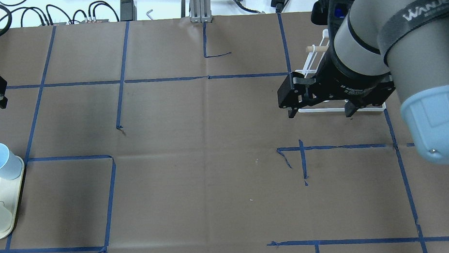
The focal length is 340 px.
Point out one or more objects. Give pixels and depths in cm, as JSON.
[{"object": "aluminium frame post", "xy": [201, 11], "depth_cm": 103.2}, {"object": "black power adapter", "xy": [128, 10], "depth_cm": 120.3}]
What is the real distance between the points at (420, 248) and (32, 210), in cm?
92.2
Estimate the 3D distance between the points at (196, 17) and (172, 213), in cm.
61.3
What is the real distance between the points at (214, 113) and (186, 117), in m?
0.080
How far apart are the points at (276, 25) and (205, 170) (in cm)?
52.6
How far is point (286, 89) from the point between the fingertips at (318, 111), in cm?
10.6
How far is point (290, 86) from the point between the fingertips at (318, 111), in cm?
11.7
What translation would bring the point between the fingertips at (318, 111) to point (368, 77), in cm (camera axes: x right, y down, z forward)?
0.1, -1.6, -16.0
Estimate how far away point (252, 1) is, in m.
1.212
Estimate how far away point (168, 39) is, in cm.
104.8
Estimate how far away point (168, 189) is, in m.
0.851
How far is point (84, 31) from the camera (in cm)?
108.9
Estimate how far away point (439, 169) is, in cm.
83.1
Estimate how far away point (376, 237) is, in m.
0.773
